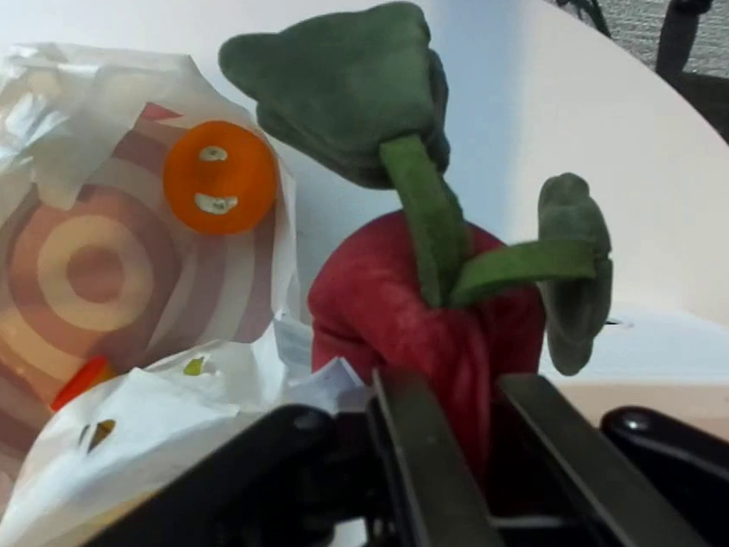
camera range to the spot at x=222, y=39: 447 mm
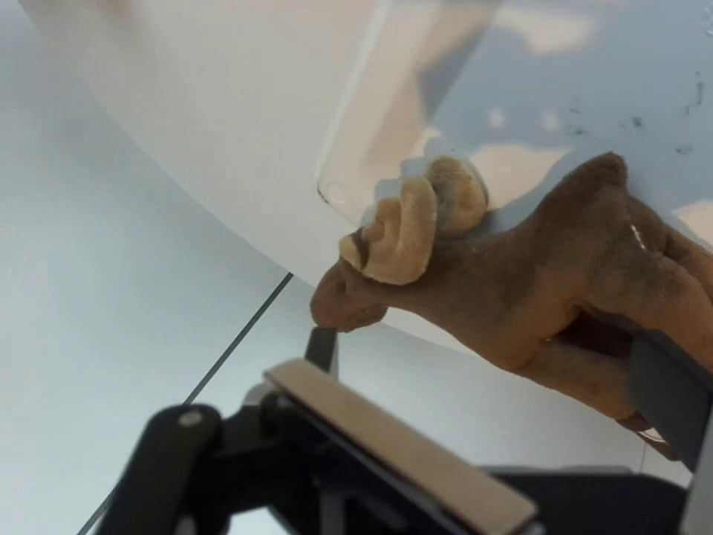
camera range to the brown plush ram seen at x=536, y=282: 214 mm
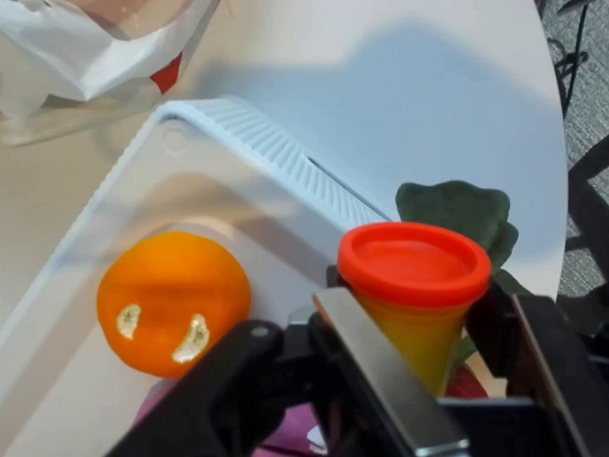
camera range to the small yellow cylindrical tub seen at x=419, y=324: 134 mm
